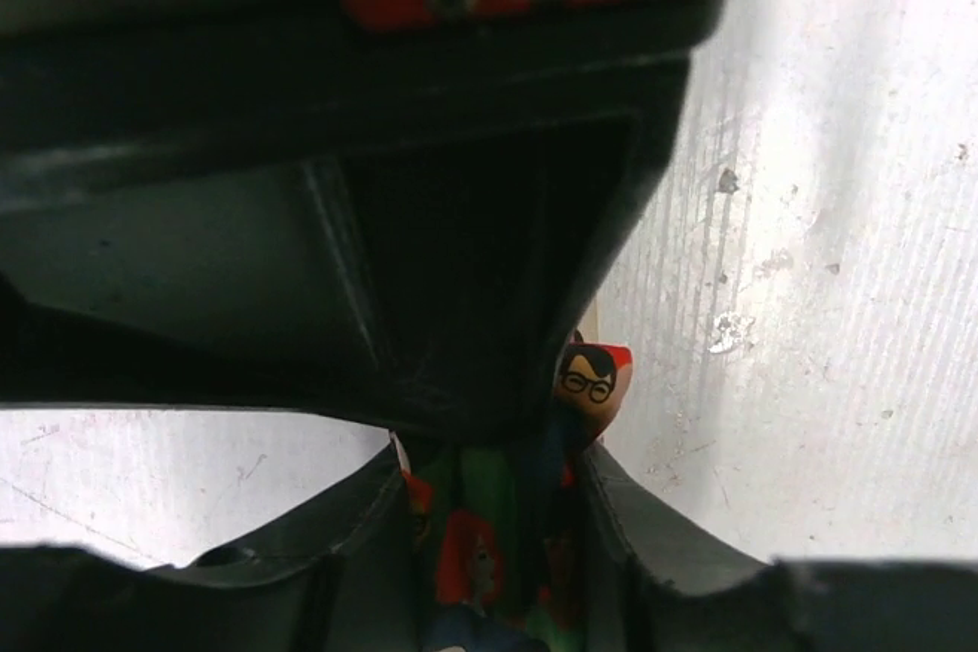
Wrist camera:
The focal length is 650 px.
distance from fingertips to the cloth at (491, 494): 4.0 cm
